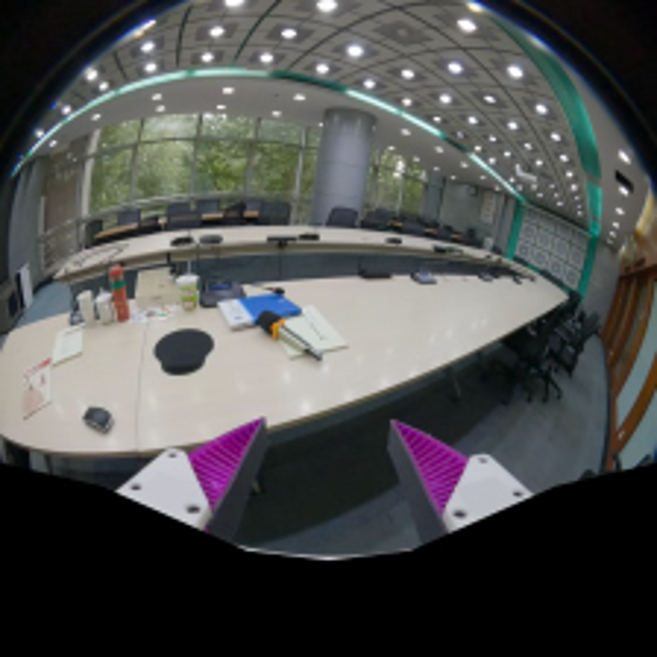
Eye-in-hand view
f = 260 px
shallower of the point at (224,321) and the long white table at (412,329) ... the point at (224,321)
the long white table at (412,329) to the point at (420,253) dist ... 2.43 metres
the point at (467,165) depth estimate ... 5.46 metres
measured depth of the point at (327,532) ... 0.91 metres
